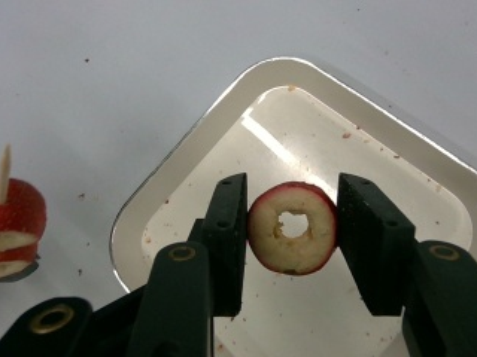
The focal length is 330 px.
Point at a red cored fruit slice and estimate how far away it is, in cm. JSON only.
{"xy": [292, 256], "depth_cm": 8.1}
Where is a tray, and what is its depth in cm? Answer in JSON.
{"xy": [289, 128], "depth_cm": 18.0}
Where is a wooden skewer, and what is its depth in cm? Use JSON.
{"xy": [5, 183], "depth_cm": 10.3}
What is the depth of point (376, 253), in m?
0.07
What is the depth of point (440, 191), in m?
0.15
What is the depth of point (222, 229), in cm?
6.9
